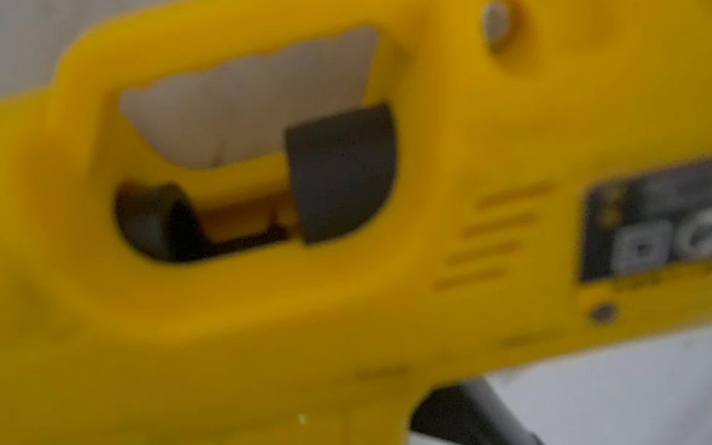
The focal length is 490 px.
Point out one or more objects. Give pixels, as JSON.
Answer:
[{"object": "yellow gun", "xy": [303, 262]}]

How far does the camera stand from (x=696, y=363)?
0.092m

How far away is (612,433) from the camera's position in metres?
0.099

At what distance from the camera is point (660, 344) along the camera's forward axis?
8.9 cm

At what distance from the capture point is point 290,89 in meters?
0.059

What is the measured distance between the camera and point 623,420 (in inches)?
3.85

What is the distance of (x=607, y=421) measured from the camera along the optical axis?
0.097m

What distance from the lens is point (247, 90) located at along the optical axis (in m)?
0.058
